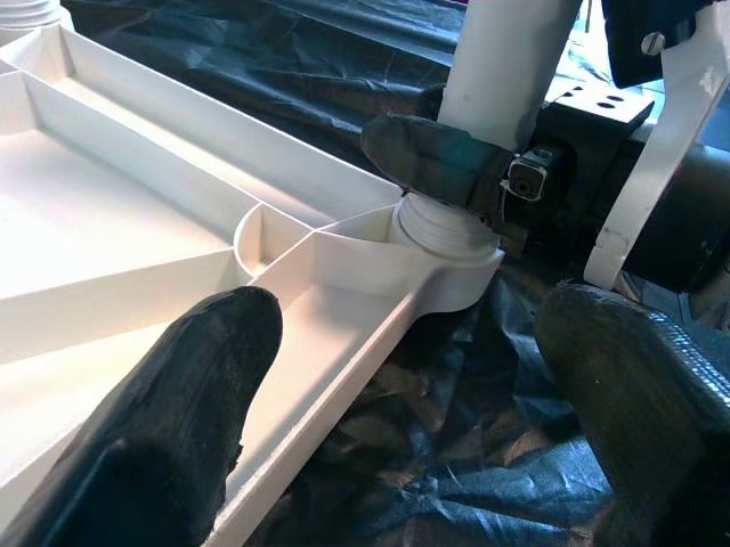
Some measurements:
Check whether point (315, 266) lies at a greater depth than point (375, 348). Yes
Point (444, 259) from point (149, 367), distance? Approx. 0.147 m
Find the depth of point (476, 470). Approx. 0.165 m
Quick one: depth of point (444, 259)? Approx. 0.197 m
